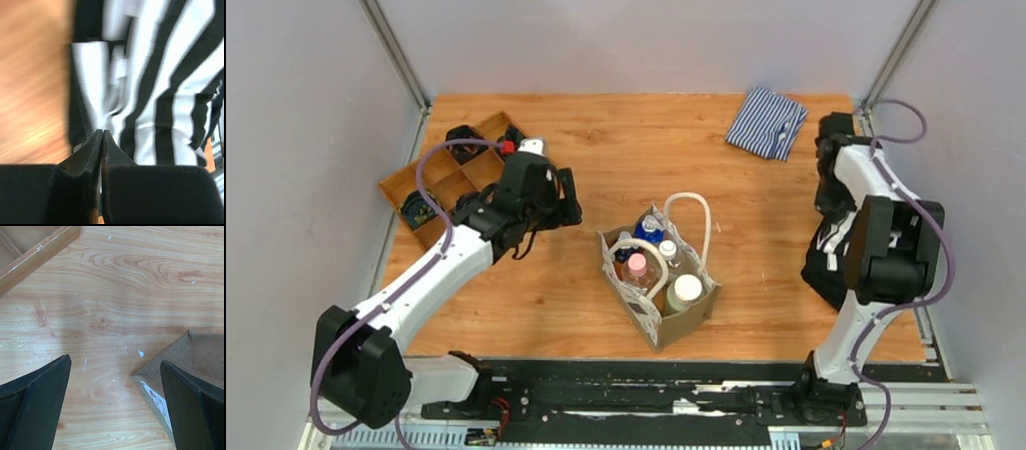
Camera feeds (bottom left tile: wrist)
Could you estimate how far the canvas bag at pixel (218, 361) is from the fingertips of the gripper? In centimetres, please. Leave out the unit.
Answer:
15.6
